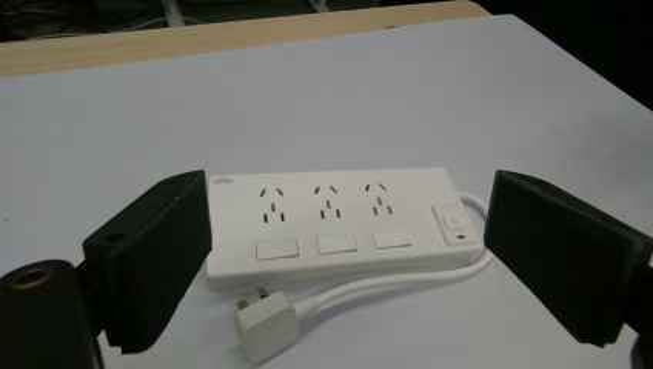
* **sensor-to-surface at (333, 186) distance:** 28.0 centimetres
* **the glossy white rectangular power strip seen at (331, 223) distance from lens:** 25.9 centimetres
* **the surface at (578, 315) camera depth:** 7.3 centimetres
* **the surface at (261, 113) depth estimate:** 35.2 centimetres
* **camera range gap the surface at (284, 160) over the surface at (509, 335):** 6.5 centimetres
